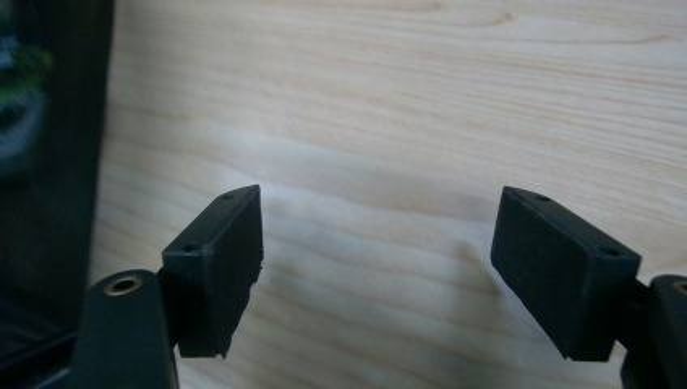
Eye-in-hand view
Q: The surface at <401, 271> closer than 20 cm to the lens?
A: Yes
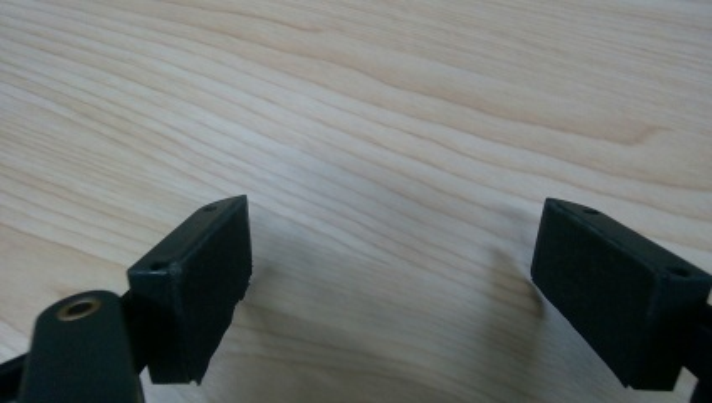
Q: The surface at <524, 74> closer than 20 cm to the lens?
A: Yes
